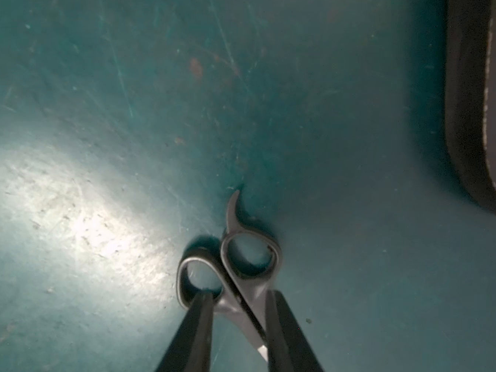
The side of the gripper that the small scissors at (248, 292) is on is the right.
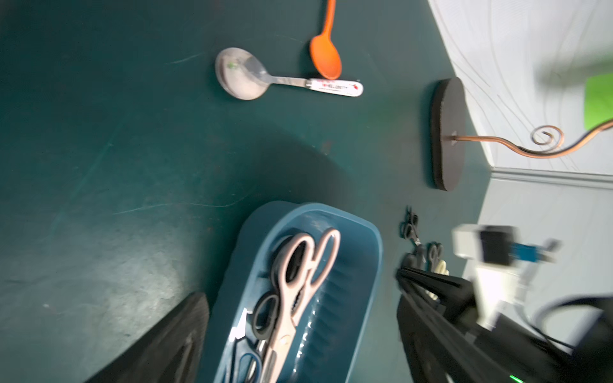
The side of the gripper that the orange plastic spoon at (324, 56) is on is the right.
